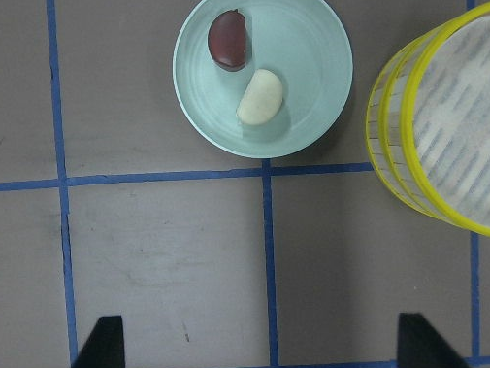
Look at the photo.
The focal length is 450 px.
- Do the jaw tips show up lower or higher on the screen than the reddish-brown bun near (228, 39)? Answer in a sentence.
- In the camera image, the jaw tips appear lower than the reddish-brown bun near (228, 39).
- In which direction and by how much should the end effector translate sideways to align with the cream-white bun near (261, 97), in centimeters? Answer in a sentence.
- Centering the tool tip on the cream-white bun near (261, 97) calls for a sideways translation of 2.9cm right.
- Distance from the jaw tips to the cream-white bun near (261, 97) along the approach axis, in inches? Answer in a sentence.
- The remaining forward travel before the fingers are even with the cream-white bun near (261, 97) is 13.1in.
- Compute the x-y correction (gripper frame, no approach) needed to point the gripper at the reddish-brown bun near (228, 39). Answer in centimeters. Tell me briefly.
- You'd move 0.7cm left and 15.5cm up.
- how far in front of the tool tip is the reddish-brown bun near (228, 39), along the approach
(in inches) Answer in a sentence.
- The gripper's remaining advance to be level with the reddish-brown bun near (228, 39) is 13.2in.
